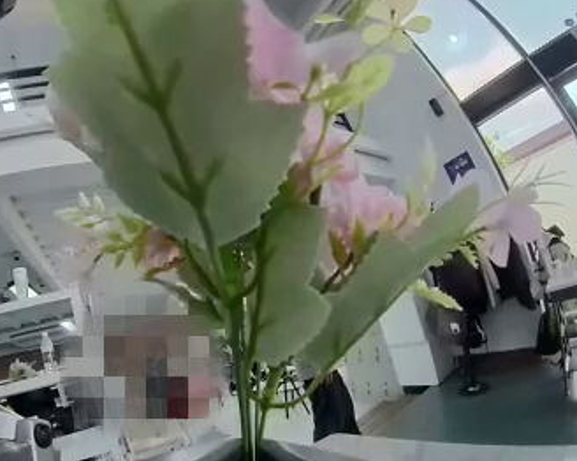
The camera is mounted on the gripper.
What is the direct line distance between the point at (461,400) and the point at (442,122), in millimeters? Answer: About 2818 millimeters.
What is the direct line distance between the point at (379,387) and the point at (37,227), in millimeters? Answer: About 4357 millimeters.
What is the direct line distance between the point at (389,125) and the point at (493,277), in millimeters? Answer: About 2191 millimeters.
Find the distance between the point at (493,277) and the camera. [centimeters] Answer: About 208.1 centimeters.
